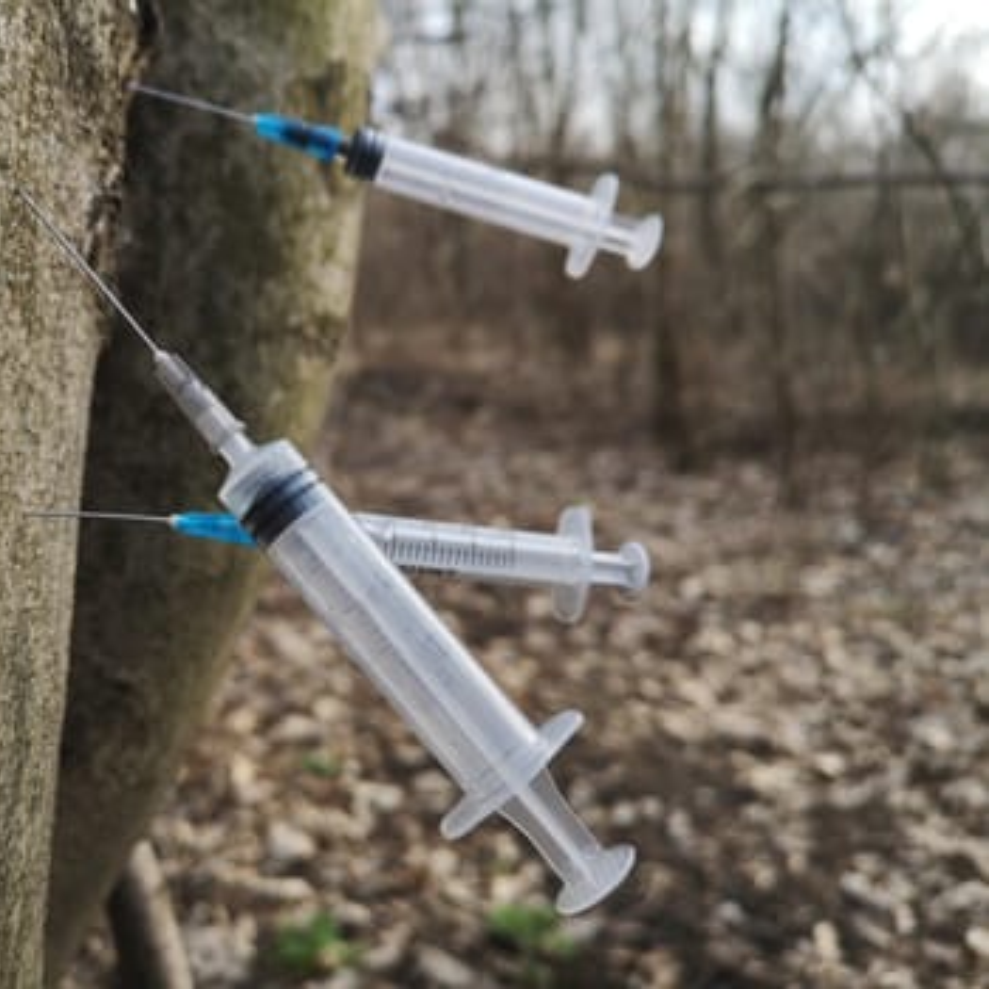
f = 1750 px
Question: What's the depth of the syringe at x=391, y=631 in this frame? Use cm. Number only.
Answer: 27.0

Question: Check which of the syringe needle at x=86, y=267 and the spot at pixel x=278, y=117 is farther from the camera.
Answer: spot at pixel x=278, y=117

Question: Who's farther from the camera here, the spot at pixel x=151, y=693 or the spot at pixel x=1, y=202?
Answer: spot at pixel x=151, y=693

